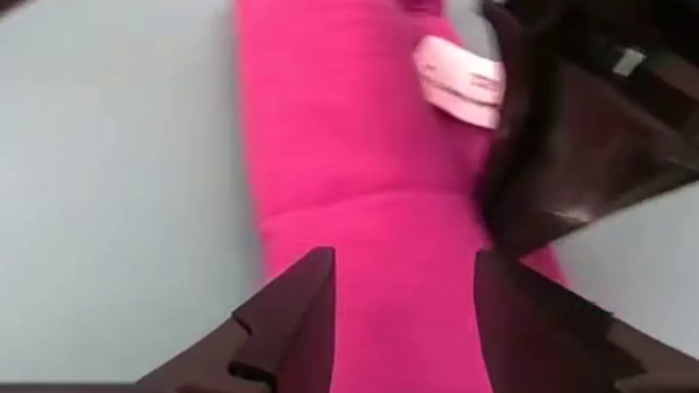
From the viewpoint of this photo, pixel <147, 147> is 206 mm away.
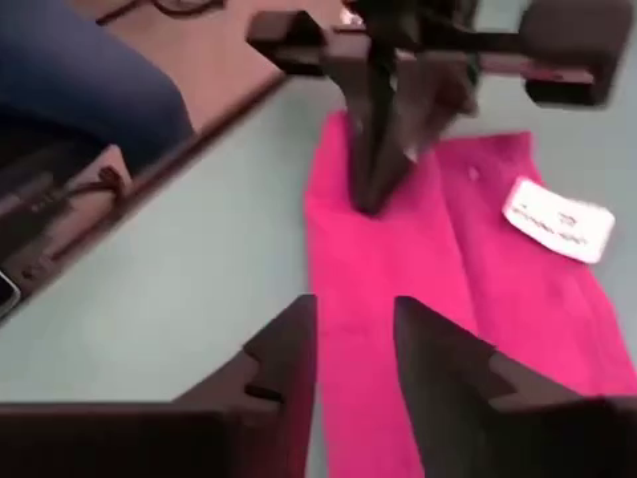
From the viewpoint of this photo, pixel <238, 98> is 286 mm away.
